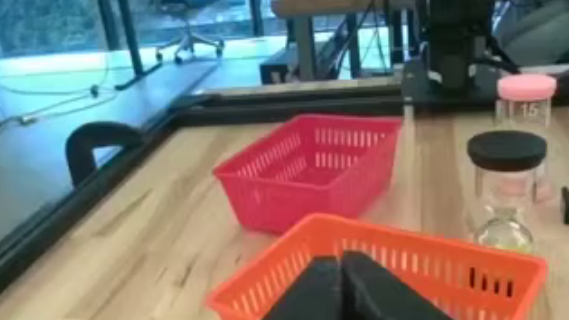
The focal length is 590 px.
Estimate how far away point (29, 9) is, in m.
4.704
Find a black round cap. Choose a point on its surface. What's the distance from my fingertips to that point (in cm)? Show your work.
Where the fingertips would meet: pixel (343, 281), depth ≈ 11.0 cm
Black round cap: pixel (499, 149), depth ≈ 35.1 cm
Ahead = object depth - fingertip depth = 35.1 - 11.0 = 24.1 cm
Right of the fingertips ≈ 11.6 cm
Down from the fingertips ≈ -3.7 cm
Distance = √(ahead² + right² + down²) = √(24.1² + 11.6² + (-3.7)²) = 27.0 cm
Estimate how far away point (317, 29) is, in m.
2.186
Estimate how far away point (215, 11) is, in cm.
459.5
